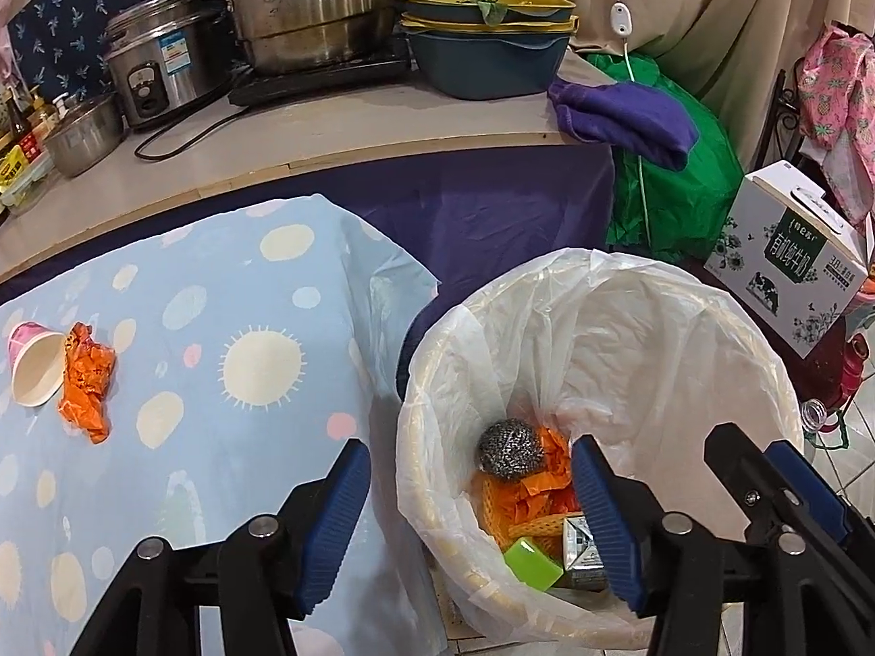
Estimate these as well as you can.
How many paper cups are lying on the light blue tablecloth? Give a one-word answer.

One

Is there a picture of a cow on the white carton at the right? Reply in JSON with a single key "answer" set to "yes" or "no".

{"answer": "yes"}

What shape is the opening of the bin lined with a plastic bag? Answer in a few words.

Round

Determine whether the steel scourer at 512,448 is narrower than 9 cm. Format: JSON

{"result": true}

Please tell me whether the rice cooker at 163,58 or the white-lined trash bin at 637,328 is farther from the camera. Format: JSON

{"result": "rice cooker"}

